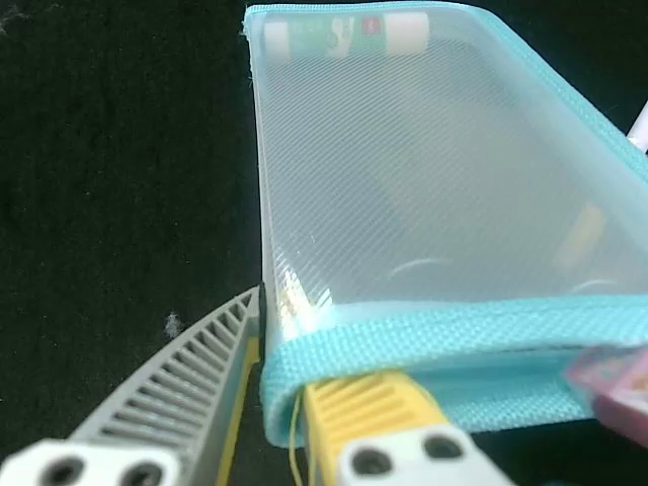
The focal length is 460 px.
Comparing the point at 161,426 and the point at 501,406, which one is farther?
the point at 501,406

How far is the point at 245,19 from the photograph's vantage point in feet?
0.843

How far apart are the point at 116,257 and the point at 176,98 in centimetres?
9.1

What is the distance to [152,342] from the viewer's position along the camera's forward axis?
236 mm

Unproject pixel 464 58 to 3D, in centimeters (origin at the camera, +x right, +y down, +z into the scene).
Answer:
(7.5, -8.9, 23.0)

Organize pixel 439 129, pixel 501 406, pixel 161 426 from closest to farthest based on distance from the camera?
pixel 161 426 → pixel 501 406 → pixel 439 129

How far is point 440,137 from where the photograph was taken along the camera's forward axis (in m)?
0.200

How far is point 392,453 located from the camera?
0.229 feet

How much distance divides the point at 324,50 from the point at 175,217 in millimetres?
116

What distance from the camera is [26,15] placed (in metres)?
0.259

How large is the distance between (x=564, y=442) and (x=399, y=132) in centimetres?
17.4

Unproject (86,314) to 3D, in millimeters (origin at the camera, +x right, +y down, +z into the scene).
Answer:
(-116, 40, 237)

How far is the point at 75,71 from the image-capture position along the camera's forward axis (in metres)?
0.254

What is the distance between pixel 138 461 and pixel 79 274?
0.195 metres

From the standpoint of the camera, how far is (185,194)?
0.245m

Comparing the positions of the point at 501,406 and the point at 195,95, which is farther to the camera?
the point at 195,95

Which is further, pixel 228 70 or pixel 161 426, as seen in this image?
pixel 228 70

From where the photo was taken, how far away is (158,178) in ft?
0.808

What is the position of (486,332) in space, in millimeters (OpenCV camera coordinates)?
(37, 21, 99)

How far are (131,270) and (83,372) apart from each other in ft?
0.181

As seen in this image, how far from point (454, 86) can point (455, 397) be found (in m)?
0.154

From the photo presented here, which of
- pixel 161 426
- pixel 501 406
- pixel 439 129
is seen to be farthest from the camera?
pixel 439 129

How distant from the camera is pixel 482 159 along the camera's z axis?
0.623 feet
